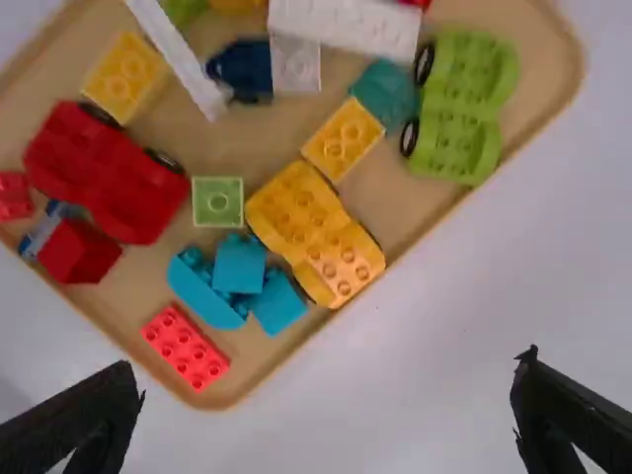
hand lateral shift for the small yellow block: 11 millimeters right.
planar fingertip move to the white bar: 12 millimeters right, 88 millimeters up.
approach-axis distance from the fingertips to the small yellow block: 181 millimeters.
gripper-frame up/down to the small yellow block: 22 millimeters up.
